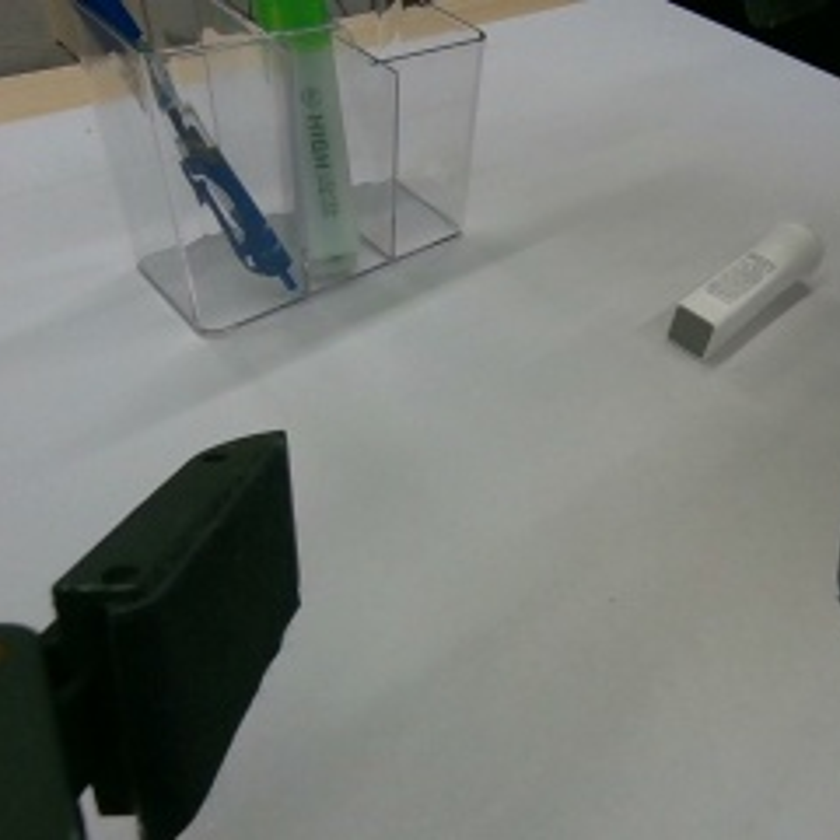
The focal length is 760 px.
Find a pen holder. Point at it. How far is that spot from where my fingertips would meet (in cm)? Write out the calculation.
Where the fingertips would meet: at (575, 470), depth ≈ 11.4 cm
Pen holder: at (250, 201), depth ≈ 25.1 cm
Ahead = object depth − fingertip depth = 25.1 − 11.4 = 13.7 cm
Right of the fingertips ≈ -9.6 cm
Down from the fingertips ≈ -8.0 cm
Distance = √(ahead² + right² + down²) = √(13.7² + (-9.6)² + (-8.0)²) = 18.5 cm
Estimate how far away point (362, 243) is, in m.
0.299
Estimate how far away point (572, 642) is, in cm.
21.1
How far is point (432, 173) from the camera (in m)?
0.302
